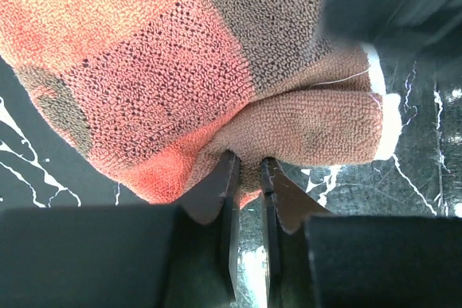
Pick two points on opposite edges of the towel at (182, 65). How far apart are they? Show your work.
True size ≈ 15.0 cm
Edges: (11, 65), (379, 65)
Apparent size = 379 - 11 = 368 px
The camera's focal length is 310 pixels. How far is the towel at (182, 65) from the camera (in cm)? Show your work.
Distance from the camera = focal length · true size / apparent size = 310 · 15.0 / 368 = 12.6 cm
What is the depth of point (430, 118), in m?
0.15
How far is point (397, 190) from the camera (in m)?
0.16
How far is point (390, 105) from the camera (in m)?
0.12
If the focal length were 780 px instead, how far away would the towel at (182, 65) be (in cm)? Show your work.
Distance from the camera = focal length · true size / apparent size = 780 · 15.0 / 368 = 31.8 cm
